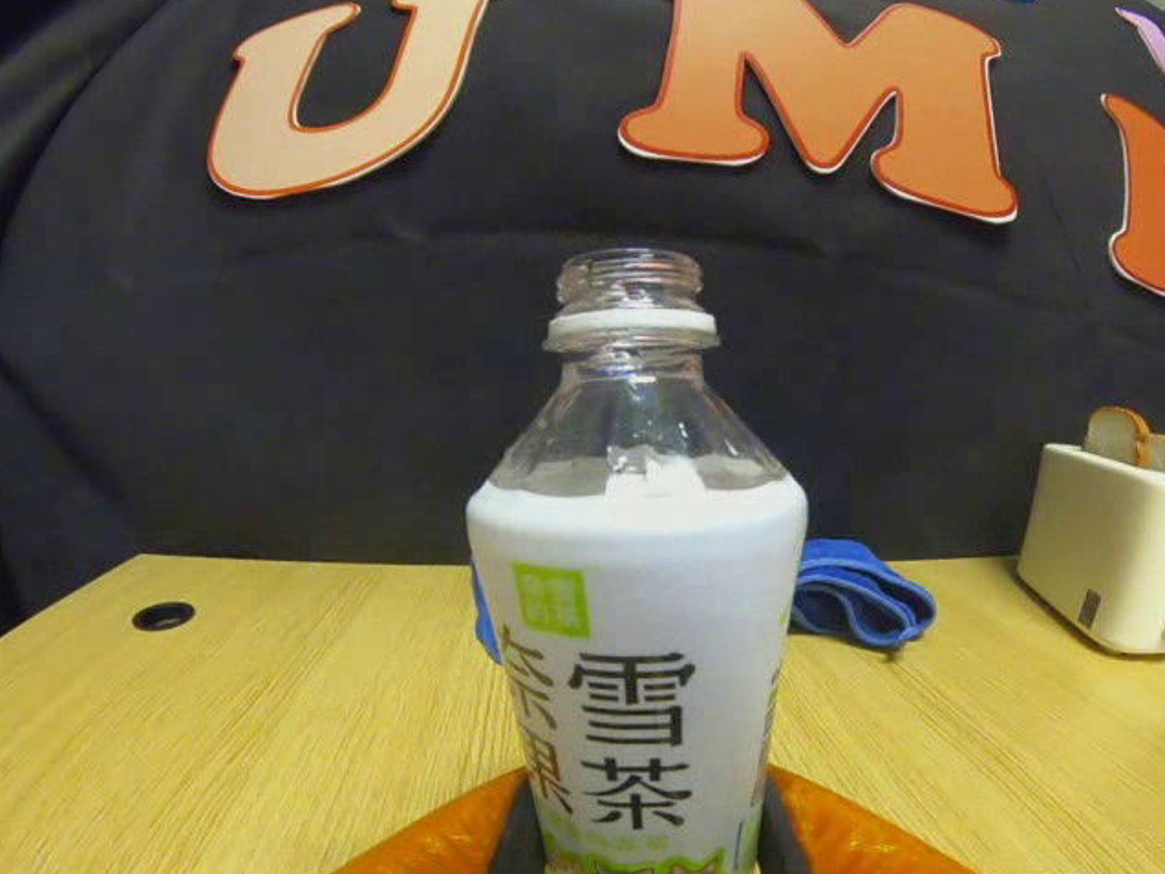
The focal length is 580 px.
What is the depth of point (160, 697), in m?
0.210
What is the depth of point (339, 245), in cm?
32.4
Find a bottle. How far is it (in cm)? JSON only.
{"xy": [641, 509], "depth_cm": 7.4}
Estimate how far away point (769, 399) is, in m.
0.411
